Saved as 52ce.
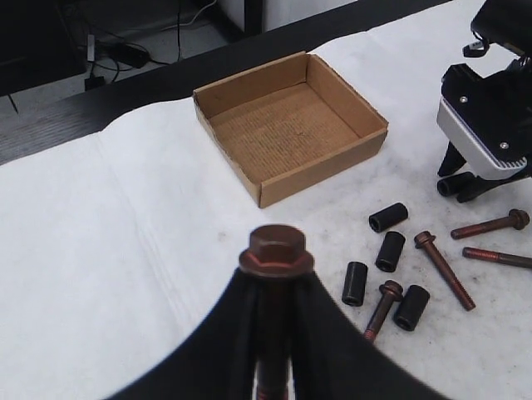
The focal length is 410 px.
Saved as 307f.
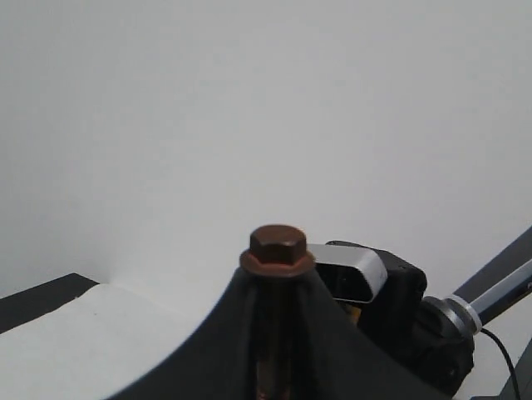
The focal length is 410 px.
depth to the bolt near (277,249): 101mm
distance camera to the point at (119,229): 808mm
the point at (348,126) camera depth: 645mm
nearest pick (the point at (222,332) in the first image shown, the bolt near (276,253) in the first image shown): The point at (222,332) in the first image shown
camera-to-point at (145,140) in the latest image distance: 759mm
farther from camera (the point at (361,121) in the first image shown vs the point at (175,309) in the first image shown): The point at (361,121) in the first image shown
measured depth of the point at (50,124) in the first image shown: 472mm
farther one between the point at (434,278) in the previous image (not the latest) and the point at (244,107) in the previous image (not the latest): The point at (244,107) in the previous image (not the latest)
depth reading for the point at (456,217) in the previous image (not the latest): 404mm
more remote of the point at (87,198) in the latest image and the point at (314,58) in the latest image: The point at (87,198) in the latest image
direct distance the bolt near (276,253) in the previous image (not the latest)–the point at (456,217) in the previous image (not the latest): 353mm
